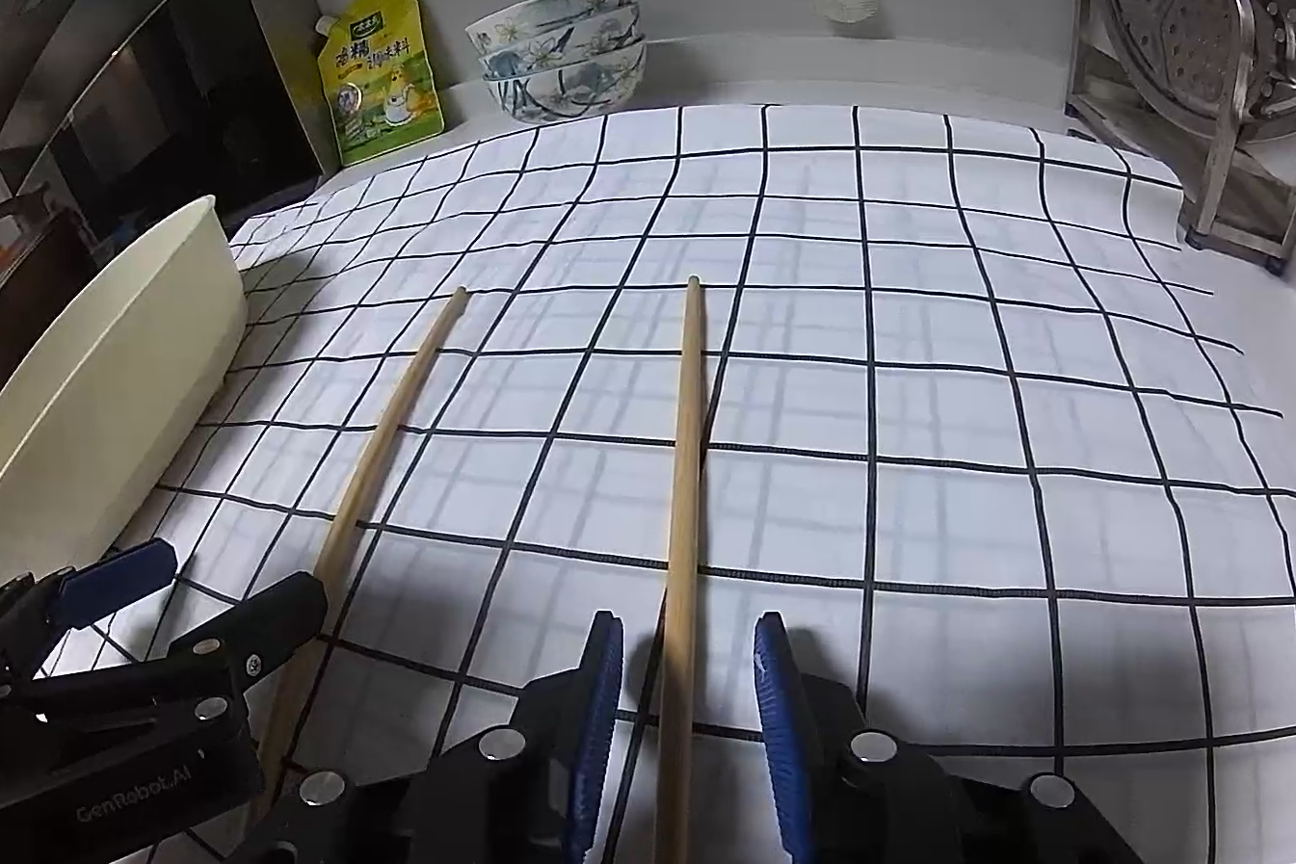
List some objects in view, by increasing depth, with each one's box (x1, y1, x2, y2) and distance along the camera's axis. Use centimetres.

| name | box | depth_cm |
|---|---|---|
| wooden chopstick | [246, 287, 469, 829] | 13.9 |
| patterned ceramic bowl | [480, 3, 643, 80] | 28.4 |
| patterned ceramic bowl | [487, 39, 646, 123] | 31.5 |

